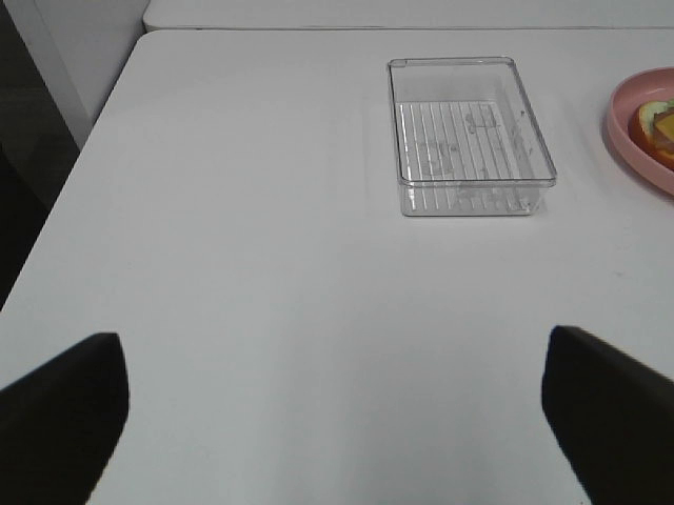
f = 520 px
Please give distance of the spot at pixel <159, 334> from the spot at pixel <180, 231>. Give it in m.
Approximately 0.103 m.
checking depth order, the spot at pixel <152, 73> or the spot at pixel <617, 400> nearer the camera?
The spot at pixel <617, 400>.
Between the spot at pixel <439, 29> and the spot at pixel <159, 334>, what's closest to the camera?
The spot at pixel <159, 334>.
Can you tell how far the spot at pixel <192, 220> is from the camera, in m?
Approximately 0.476 m.
